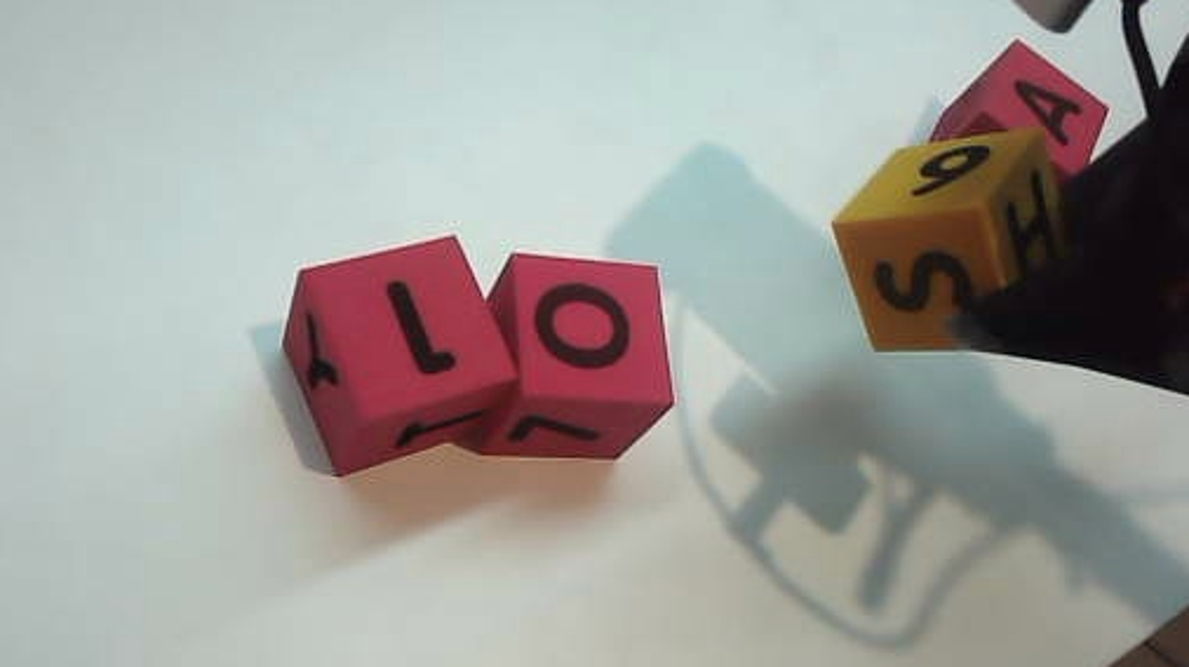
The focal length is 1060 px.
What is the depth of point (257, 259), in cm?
36.0
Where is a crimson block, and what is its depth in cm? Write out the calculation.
Pixel: (1018, 92)
Endpoints: (970, 88), (1098, 135)
Size in the image = sqrt((1098 - 970)^2 + (135 - 88)^2) = 136 px
Physical size: about 5.6 cm
Distance = focal length * physical size / size in the image = 1060 * 5.6 / 136 = 43.6 cm
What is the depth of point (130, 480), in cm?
32.2
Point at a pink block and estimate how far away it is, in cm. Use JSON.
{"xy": [398, 353], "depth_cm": 30.2}
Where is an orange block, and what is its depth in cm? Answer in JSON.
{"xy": [957, 217], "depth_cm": 31.0}
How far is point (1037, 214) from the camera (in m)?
0.32
